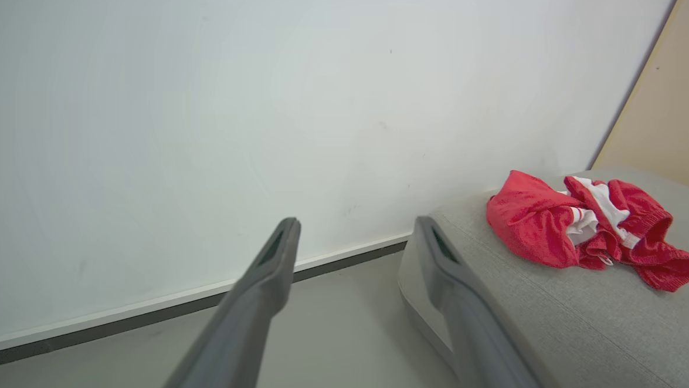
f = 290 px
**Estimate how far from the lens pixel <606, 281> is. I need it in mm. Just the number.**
409

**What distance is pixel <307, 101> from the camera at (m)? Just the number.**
0.581

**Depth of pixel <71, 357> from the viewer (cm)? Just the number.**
54.0

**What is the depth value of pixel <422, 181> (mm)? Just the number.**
871

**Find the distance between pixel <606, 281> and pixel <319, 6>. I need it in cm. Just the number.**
65.3

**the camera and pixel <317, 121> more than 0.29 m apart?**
yes

